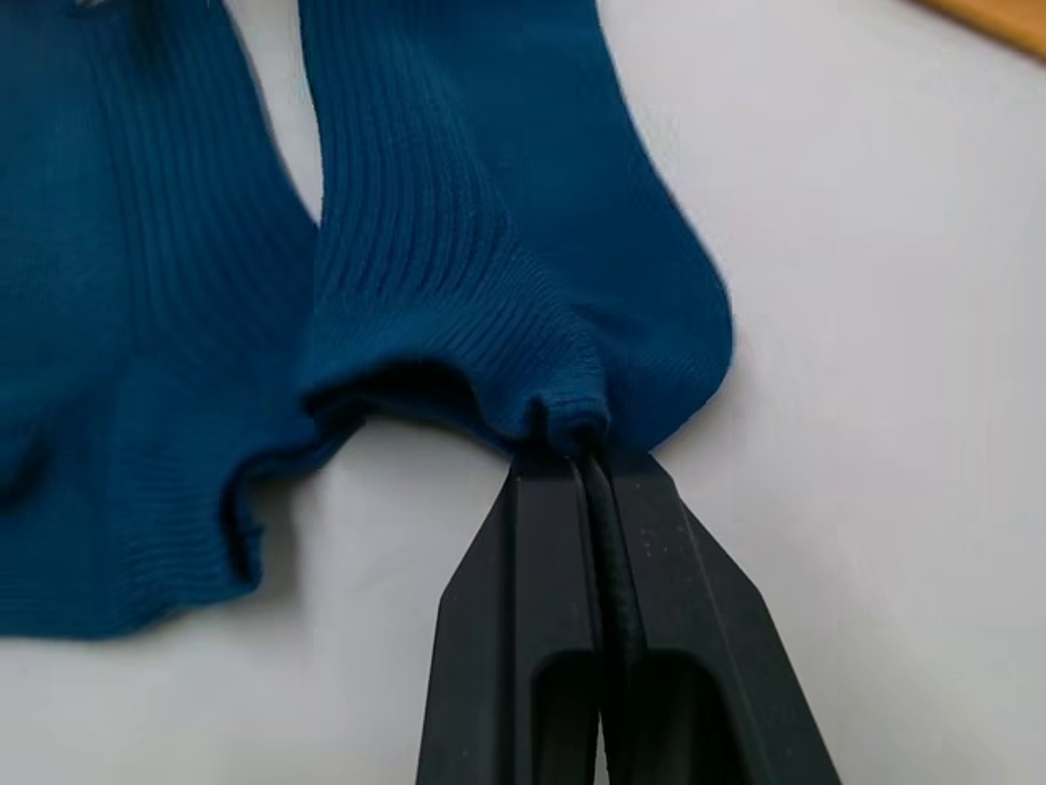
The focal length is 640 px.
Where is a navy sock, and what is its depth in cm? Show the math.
Pixel: (507, 244)
Endpoints: (322, 225), (683, 223)
Apparent span = sqrt((683 - 322)^2 + (225 - 223)^2) = 361 px
True span: about 7.1 cm
Depth = focal length * true span / apparent span = 640 * 7.1 / 361 = 12.6 cm
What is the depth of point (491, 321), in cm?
10.3
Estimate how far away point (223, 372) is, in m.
0.11
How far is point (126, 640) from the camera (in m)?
0.10
